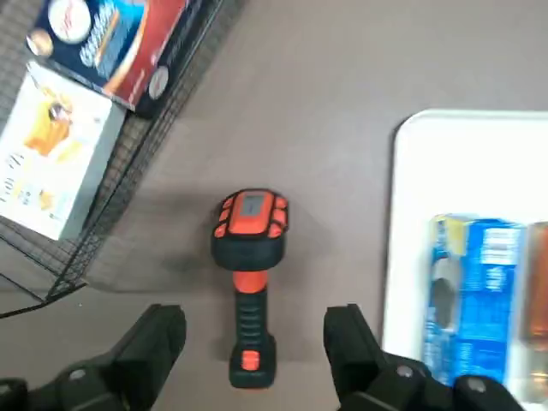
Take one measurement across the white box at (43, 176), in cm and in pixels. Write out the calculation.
Actual span ~ 15.0 cm
Opposite edges: (24, 226), (79, 85)
Span in pixels = sqrt((79 - 24)**2 + (226 - 85)**2) = 151 px
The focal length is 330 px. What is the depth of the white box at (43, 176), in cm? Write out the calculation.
Depth = focal length * actual span / span in pixels = 330 * 15.0 / 151 = 32.8 cm
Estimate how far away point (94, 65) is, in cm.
30.2
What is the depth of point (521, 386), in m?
0.366
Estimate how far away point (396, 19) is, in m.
0.337
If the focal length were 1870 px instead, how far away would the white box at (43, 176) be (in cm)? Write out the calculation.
Depth = focal length * actual span / span in pixels = 1870 * 15.0 / 151 = 185.8 cm
